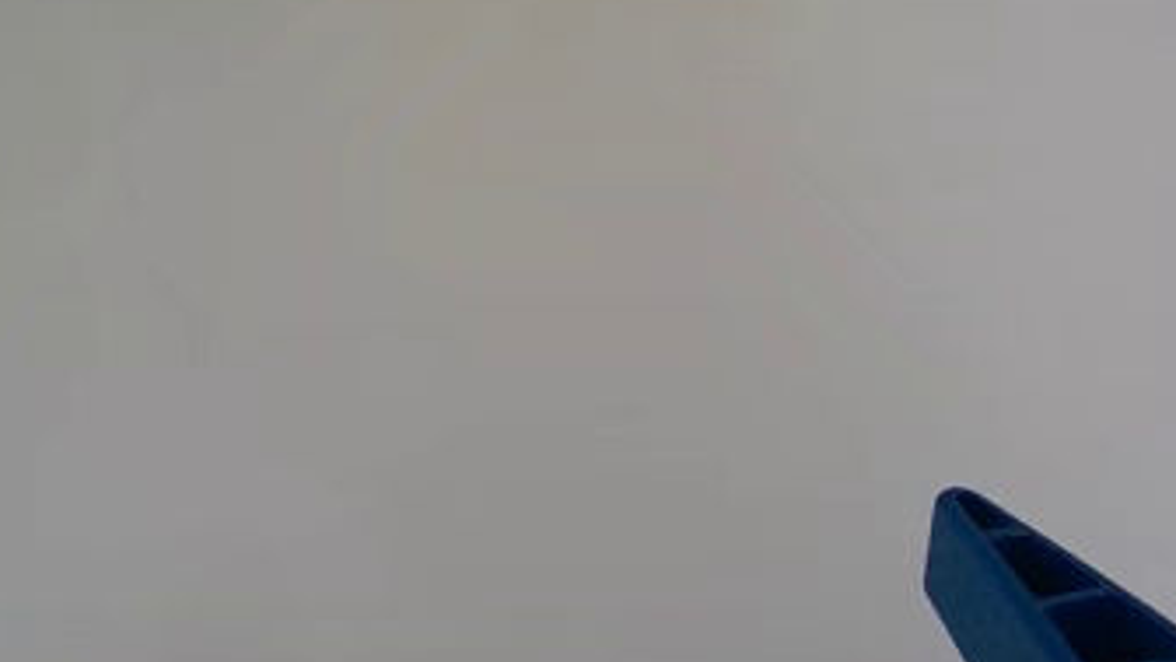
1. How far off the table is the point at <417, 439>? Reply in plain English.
The point at <417, 439> is 0.0 inches above the table.
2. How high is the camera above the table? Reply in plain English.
The camera is 7.6 inches above the table.
